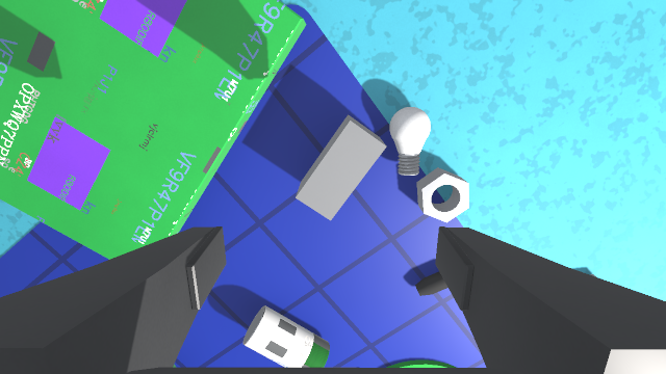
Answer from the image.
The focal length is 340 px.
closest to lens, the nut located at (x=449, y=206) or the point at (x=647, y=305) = point at (x=647, y=305)
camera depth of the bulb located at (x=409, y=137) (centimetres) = 17.6
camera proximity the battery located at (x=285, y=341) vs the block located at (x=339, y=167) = block
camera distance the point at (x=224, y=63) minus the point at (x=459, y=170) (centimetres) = -3.7
